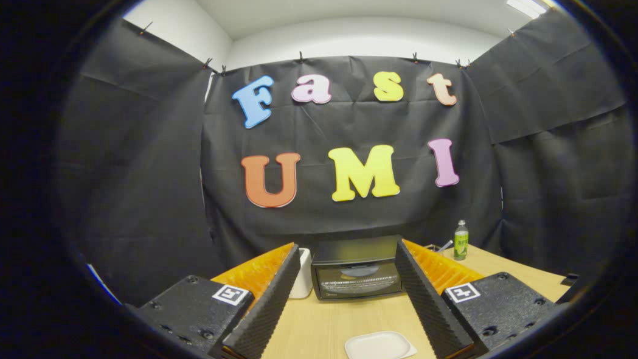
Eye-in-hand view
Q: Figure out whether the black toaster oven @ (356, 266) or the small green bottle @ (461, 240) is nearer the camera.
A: Should be the black toaster oven.
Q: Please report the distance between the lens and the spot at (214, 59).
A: Close to 136.4 centimetres.
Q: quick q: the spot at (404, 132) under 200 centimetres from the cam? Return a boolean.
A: true
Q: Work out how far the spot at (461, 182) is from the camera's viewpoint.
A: Close to 91.1 centimetres.
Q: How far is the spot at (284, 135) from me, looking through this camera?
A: It's roughly 99.7 centimetres from the lens.
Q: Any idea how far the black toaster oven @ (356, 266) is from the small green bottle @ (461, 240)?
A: 48.3 centimetres or so.
